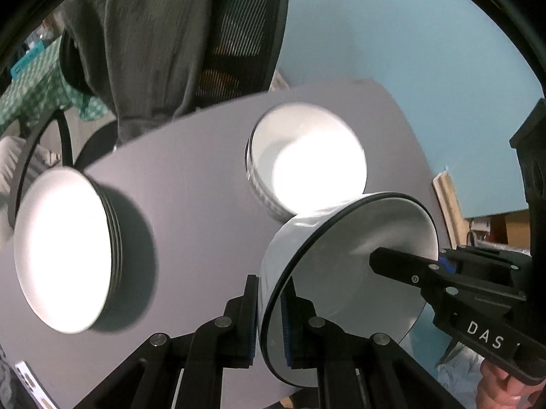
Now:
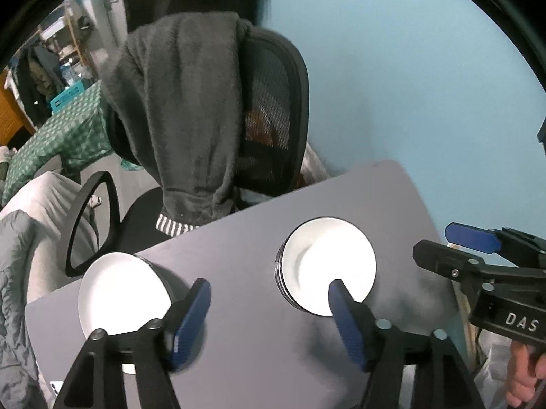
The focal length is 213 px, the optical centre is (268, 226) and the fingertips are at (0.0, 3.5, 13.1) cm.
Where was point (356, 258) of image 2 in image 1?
[342, 156]
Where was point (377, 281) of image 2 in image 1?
[369, 182]
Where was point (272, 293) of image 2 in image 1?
[241, 202]
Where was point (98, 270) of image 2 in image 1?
[34, 199]
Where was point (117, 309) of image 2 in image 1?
[55, 251]
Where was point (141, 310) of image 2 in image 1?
[80, 245]
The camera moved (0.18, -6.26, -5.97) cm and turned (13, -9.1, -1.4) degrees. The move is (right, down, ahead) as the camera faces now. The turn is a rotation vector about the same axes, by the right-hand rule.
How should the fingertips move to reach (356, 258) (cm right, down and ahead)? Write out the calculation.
Match in image 1: (342, 156)
Lens distortion: too large to triangulate
Depth by eye ≈ 23.9 cm
Right of the camera ≈ 10.6 cm
Down from the camera ≈ 3.9 cm
Offset = (right, down, depth) - fingertips = (10.6, 3.9, 23.9) - (0.0, 3.5, 13.1) = (10.6, 0.4, 10.8) cm
Would closing now pinch that exact spot? no
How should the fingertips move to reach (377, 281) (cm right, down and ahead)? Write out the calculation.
Match in image 1: (369, 182)
Lens distortion: too large to triangulate
Depth by eye ≈ 29.5 cm
Right of the camera ≈ 17.1 cm
Down from the camera ≈ 8.7 cm
Offset = (right, down, depth) - fingertips = (17.1, 8.7, 29.5) - (0.0, 3.5, 13.1) = (17.1, 5.2, 16.4) cm
Would closing now pinch that exact spot? no
